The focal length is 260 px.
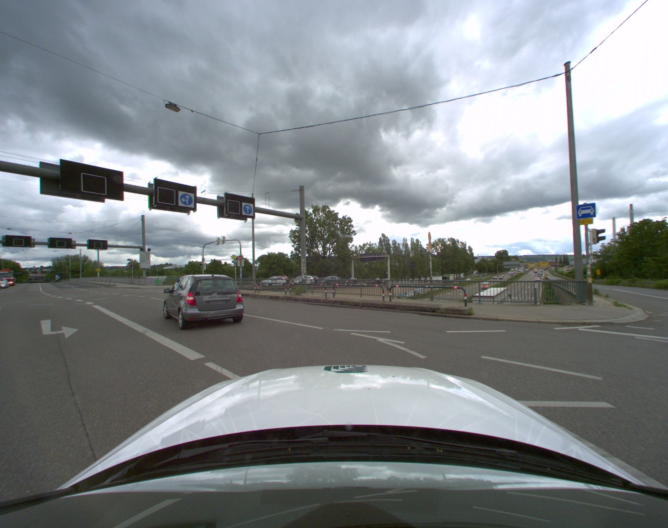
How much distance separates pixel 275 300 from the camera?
52.1 feet

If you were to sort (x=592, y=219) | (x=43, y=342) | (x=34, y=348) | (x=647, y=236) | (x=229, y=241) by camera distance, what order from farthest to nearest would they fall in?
(x=647, y=236) > (x=229, y=241) > (x=592, y=219) > (x=43, y=342) > (x=34, y=348)

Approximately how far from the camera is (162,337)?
6796 millimetres

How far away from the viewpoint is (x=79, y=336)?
7.17 metres

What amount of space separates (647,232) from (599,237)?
57.2m

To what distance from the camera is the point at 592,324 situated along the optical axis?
7.05m

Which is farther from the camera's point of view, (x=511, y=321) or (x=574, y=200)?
(x=574, y=200)

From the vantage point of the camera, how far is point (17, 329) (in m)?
8.75

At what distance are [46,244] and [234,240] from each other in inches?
866

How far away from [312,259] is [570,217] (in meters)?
62.3

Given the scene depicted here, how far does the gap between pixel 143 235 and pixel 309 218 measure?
35527mm

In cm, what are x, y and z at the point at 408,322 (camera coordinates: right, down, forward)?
(231, 178, 799)

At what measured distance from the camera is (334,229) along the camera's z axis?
6479cm

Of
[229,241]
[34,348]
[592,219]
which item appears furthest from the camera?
[229,241]

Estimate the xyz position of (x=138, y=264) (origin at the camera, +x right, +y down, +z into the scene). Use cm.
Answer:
(-2789, 12, 3819)

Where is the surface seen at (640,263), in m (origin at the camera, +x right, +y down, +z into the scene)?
(55.36, -0.13, 45.53)

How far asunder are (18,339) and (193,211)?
7.83 metres

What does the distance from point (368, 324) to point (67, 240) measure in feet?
140

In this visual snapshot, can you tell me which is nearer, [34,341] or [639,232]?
[34,341]

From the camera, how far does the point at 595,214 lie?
1034 cm

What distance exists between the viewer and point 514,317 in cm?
802

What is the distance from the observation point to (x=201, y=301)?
7176 millimetres

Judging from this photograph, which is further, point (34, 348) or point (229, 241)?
point (229, 241)
